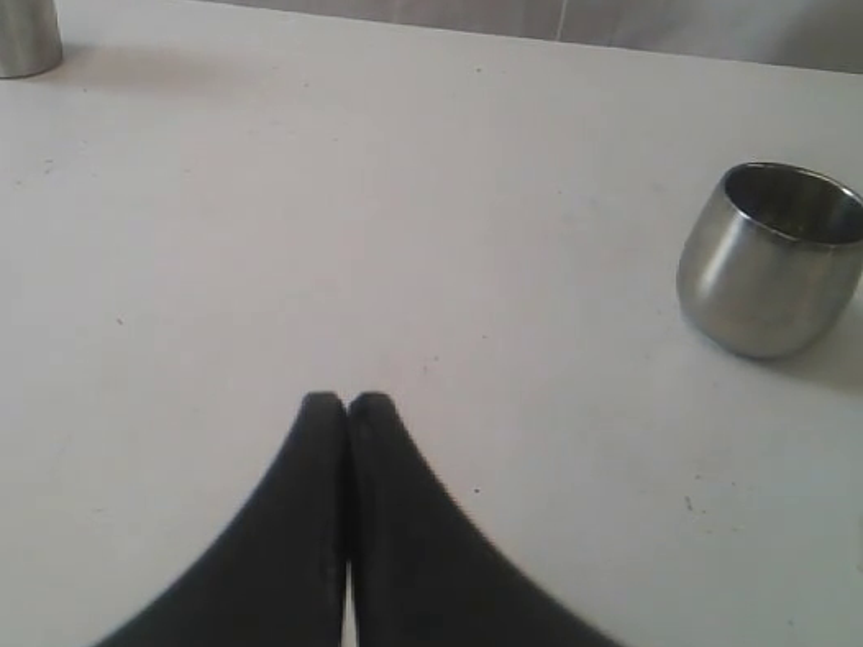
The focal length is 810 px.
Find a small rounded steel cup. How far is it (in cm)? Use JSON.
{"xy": [770, 258], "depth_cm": 35.7}
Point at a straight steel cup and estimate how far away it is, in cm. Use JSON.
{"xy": [2, 4], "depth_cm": 56.7}
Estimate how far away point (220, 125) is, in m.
0.565
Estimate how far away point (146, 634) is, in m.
0.063
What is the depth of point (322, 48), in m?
0.694
